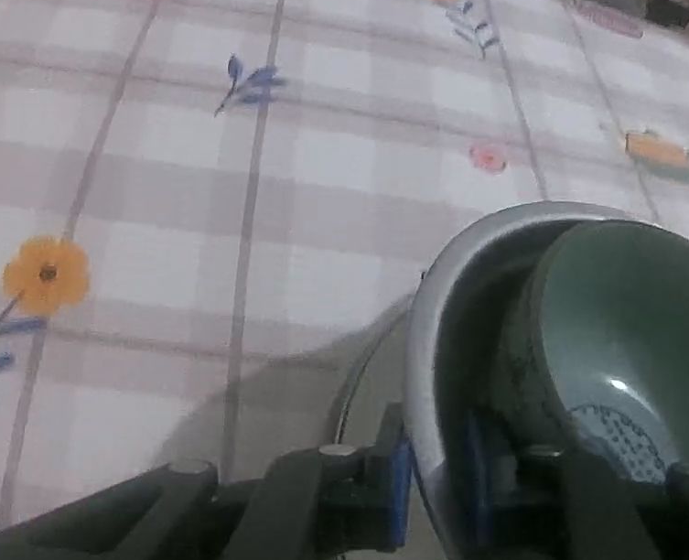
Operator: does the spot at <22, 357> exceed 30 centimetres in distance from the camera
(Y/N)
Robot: N.
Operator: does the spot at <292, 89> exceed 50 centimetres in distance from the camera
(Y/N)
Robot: N.
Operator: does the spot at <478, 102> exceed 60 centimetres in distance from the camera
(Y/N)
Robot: N.
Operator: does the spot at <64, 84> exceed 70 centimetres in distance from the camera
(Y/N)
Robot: N.
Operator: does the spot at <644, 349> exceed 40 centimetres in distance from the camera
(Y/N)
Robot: N.
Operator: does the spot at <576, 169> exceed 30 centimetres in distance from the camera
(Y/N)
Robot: Y.
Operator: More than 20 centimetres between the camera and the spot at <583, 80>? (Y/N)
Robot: Y.
